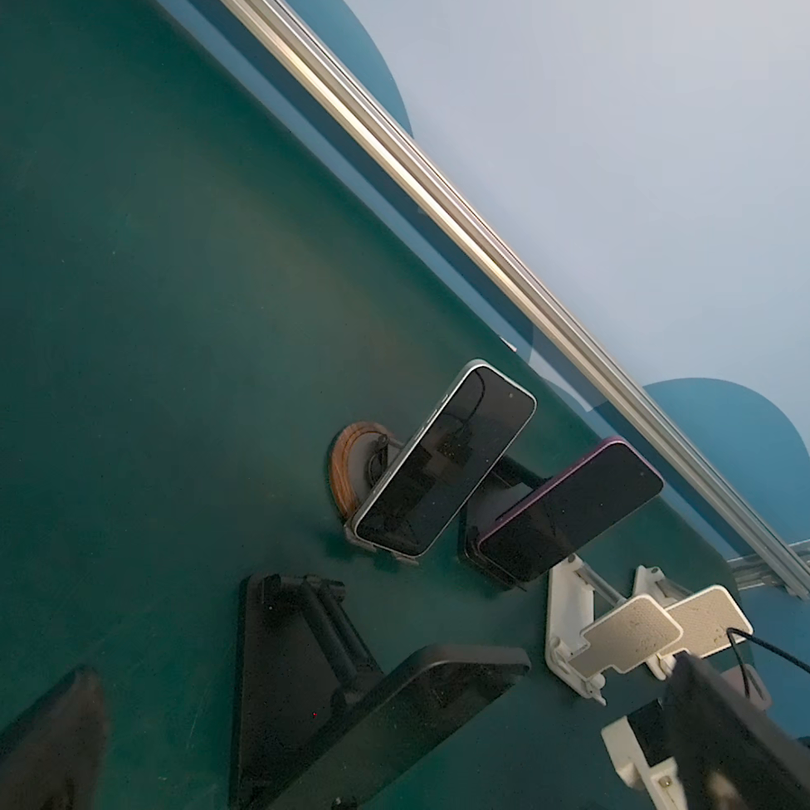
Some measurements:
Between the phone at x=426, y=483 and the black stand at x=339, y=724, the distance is 0.163 m.
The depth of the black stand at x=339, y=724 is 0.235 m.
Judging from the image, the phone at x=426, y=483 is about 0.144 m long.
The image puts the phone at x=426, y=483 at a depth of 0.379 m.
